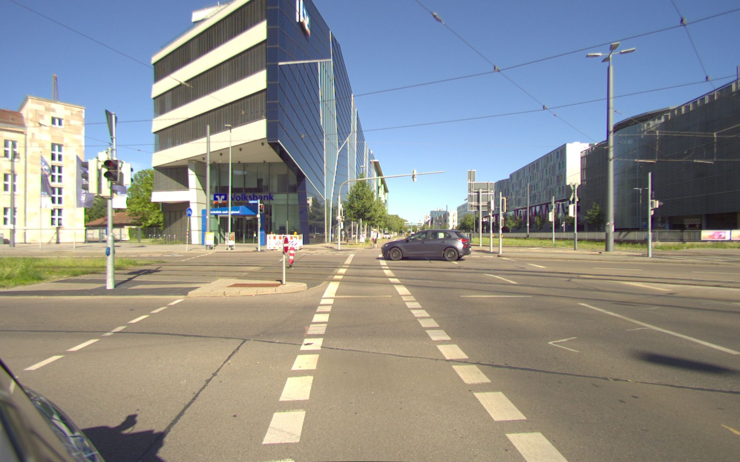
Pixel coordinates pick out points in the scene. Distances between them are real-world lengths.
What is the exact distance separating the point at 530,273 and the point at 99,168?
13.1 meters

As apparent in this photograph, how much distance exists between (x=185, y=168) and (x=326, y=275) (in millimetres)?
34317

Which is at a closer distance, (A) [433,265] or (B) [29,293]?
(B) [29,293]

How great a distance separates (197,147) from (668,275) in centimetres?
3545

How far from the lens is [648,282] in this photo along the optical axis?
10.4 m

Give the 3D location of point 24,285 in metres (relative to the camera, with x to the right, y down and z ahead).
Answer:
(-9.25, 1.49, 10.47)

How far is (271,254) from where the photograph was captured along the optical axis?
24.2 m

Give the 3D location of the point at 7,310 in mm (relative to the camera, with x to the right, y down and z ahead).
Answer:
(-6827, 1503, 7361)

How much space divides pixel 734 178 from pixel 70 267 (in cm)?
7984

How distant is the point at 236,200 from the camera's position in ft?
130

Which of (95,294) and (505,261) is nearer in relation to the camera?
(95,294)

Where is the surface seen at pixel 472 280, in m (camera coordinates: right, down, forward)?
(3.06, 1.40, 10.86)

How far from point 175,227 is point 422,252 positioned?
35977 millimetres

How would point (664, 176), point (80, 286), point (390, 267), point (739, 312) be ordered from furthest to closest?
point (664, 176) → point (390, 267) → point (80, 286) → point (739, 312)

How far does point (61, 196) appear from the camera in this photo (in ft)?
163

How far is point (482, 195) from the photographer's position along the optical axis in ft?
99.4

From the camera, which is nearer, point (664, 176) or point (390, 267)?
point (390, 267)

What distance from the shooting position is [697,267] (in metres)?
14.4

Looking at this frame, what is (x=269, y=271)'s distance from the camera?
13.8 meters

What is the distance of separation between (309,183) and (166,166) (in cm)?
1622

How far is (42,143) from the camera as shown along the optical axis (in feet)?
138

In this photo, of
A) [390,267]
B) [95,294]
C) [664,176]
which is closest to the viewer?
[95,294]

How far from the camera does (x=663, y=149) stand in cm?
7548
